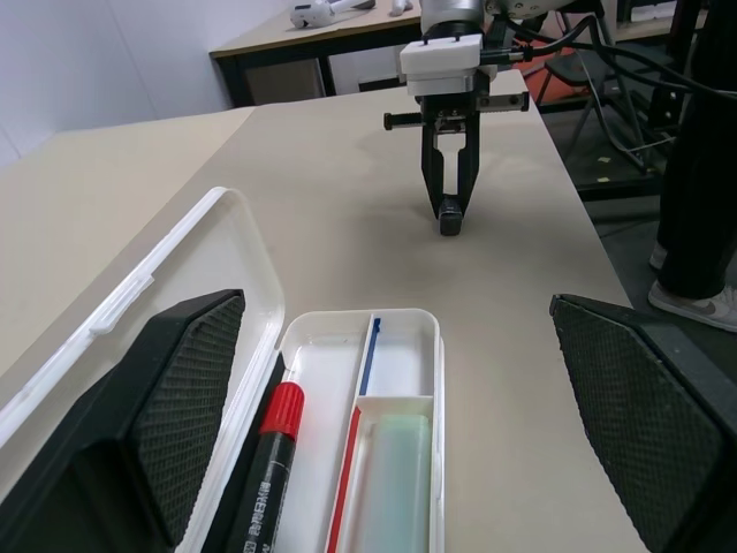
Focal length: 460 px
Estimate the real-world distance between the light-green marker at (389, 484) and the red marker at (267, 472). Give it in meters. Return JSON.
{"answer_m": 0.048}
Could you estimate how far the red marker at (267, 472) is from the camera, in meters? Return JSON.
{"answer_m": 0.178}
Looking at this photo, would you say the surface at (17, 350) is nearer to the camera than the light-green marker at (389, 484)? Return JSON.
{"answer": false}
Nearer to camera: the surface at (464, 520), or the surface at (141, 207)? Return JSON.
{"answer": "surface at (464, 520)"}
Looking at this photo, would you say the surface at (433, 448) is nearer to the camera than the surface at (435, 234)? Return JSON.
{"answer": true}
How much distance separates the camera from the surface at (668, 297), in meters? Return JSON.
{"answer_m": 1.155}
